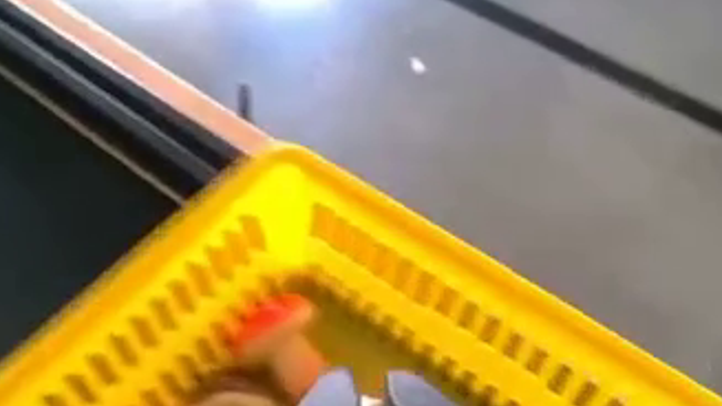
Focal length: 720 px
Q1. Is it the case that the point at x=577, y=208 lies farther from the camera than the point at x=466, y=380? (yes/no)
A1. yes

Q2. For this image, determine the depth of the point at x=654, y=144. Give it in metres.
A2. 1.51 metres

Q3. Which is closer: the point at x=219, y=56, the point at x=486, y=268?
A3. the point at x=486, y=268

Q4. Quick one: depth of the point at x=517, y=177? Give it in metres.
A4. 1.41 metres

